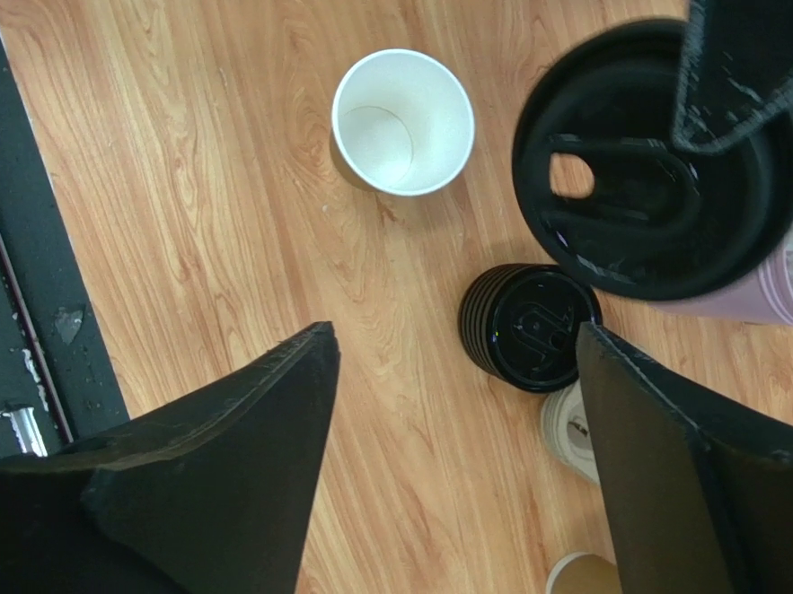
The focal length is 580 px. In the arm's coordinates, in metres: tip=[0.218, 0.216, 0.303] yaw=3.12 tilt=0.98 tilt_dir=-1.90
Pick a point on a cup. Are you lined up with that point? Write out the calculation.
Cup: pixel (401, 106)
Spot straight below the gripper: (297, 305)
Gap right in the picture ≈ 0.067 m
Gap up in the picture ≈ 0.141 m
Picture right, in the arm's axes = (cos(yaw), sin(yaw)) = (cos(3.12), sin(3.12)) = (-1.000, 0.022)
Picture up, in the arm's axes = (-sin(yaw), cos(yaw)) = (-0.022, -1.000)
Move = gap right · picture right + gap up · picture up = 0.067 · (-1.000, 0.022) + 0.141 · (-0.022, -1.000) = (-0.070, -0.140) m
Target = tip + move = (0.218, 0.216) + (-0.070, -0.140) = (0.148, 0.076) m
Length of the move = √((-0.070)² + (-0.140)²) = 0.157 m
Lined up (within 0.02 m)? 0.157 ≥ 0.02, so no
